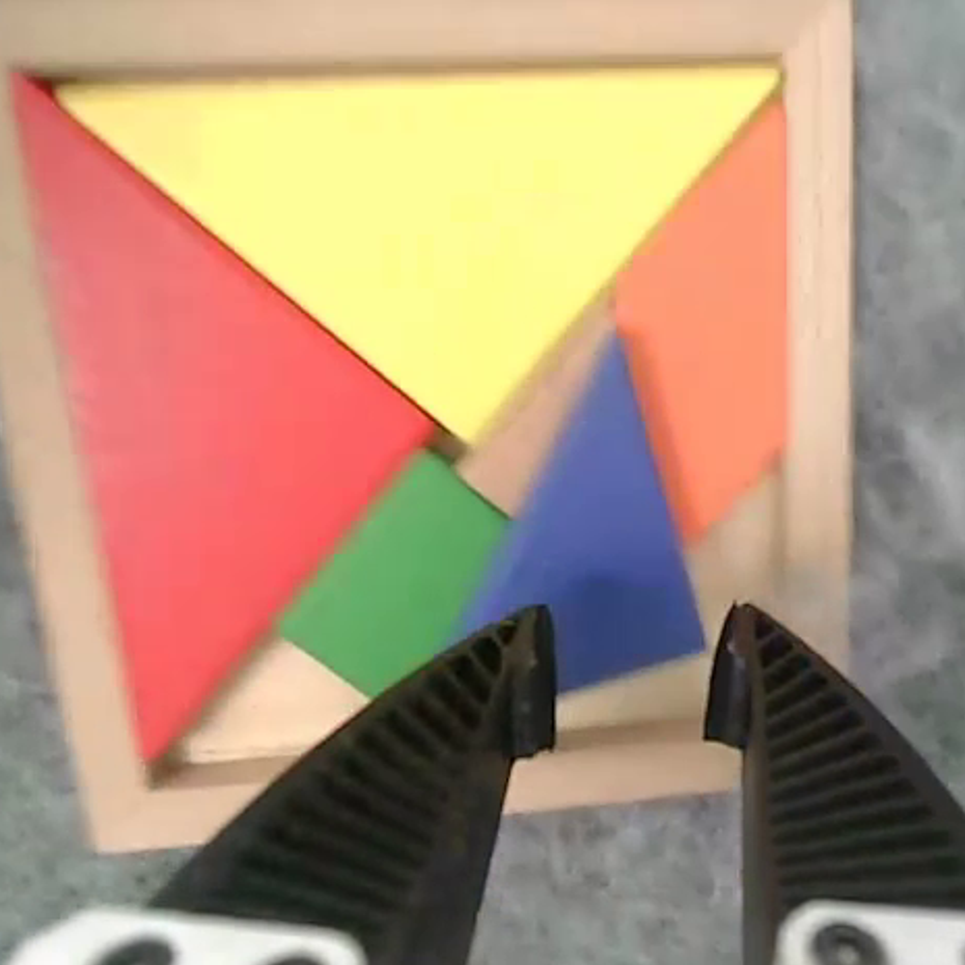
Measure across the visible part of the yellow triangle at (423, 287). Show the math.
Actual size ≈ 4.8 cm
Edges: (417, 75), (427, 413)
Apparent size = sqrt((427 - 417)^2 + (413 - 75)^2) = 338 px
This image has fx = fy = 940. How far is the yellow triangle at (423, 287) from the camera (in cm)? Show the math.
Depth = focal length * actual size / apparent size = 940 * 4.8 / 338 = 13.3 cm
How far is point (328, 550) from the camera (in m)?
0.144
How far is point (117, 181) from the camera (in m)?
0.130
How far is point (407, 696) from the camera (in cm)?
10.6
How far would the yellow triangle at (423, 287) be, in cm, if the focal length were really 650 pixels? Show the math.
Depth = focal length * actual size / apparent size = 650 * 4.8 / 338 = 9.2 cm
